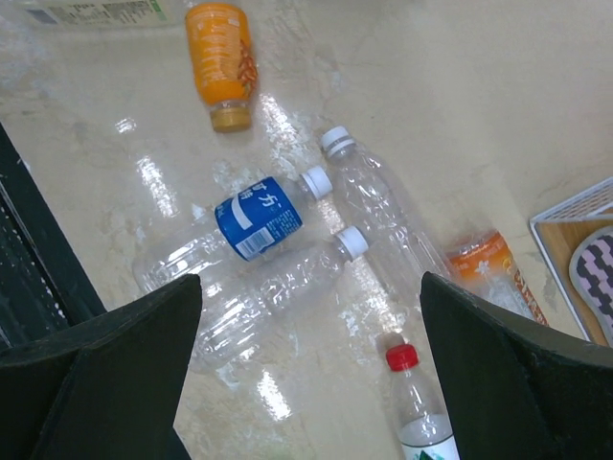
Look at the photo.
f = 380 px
### Suppose the red cap located at column 400, row 356 is moved to where the orange bottle located at column 217, row 28 now sits. Which way does it go in the image, right or left? Return JSON.
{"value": "left"}

### If tape were laid horizontally from the left edge of the picture, which would it reach using less tape, the orange bottle located at column 217, row 28 or the red cap located at column 400, row 356? Return JSON.
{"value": "the orange bottle"}

